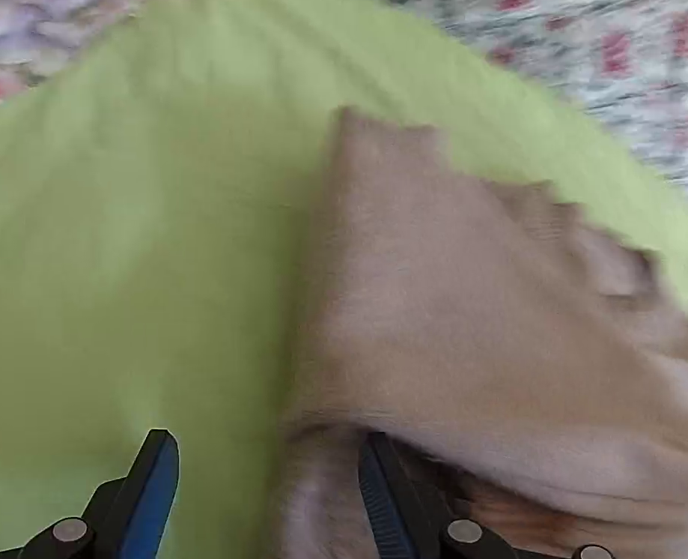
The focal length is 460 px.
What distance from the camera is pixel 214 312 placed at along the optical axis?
0.177 meters

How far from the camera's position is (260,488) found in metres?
0.139

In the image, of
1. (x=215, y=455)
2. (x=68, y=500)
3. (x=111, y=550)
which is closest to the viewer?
(x=111, y=550)

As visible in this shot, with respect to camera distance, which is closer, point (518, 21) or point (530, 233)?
point (530, 233)

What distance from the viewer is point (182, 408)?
0.146 m

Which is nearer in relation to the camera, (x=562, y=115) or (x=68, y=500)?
(x=68, y=500)

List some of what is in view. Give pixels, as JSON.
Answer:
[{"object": "sweater", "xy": [488, 330]}]

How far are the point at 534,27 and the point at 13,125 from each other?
496 millimetres

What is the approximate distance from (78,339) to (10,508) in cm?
6.6

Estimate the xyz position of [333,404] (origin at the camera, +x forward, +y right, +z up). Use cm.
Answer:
(12.5, -0.2, -3.4)

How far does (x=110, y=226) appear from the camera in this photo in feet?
0.601

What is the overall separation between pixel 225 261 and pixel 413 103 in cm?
22.9

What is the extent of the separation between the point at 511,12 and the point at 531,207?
10.12 inches

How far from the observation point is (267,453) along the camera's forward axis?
0.488 feet

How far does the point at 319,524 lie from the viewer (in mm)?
122

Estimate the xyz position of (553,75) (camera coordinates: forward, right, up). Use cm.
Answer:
(45.0, 24.4, 23.1)

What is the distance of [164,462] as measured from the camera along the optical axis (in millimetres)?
98

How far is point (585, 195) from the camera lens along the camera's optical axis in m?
0.391
